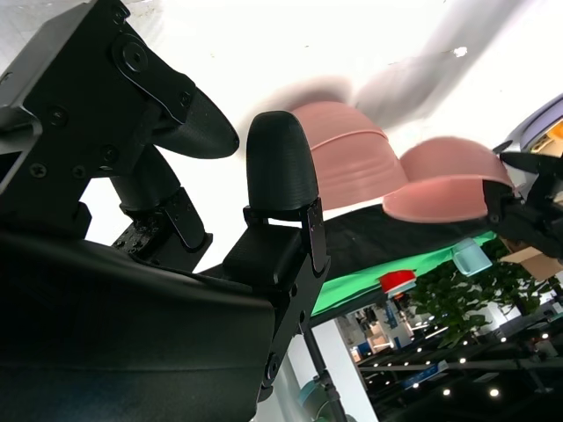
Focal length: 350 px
From where the picture was taken, the surface at (428, 375) is about 4.7 m away.
The distance from the camera to the surface at (405, 331) comes out to 4.9 m.
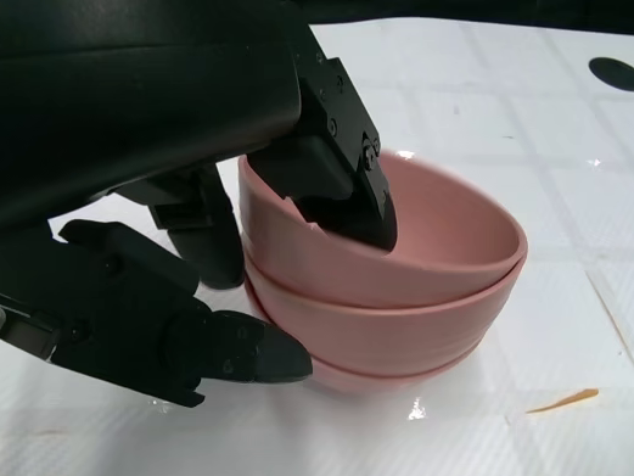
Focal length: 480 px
From where the picture was taken, the surface at (419, 182) is about 0.2 m away.
The distance from the camera to the surface at (282, 471) comes out to 0.2 m.
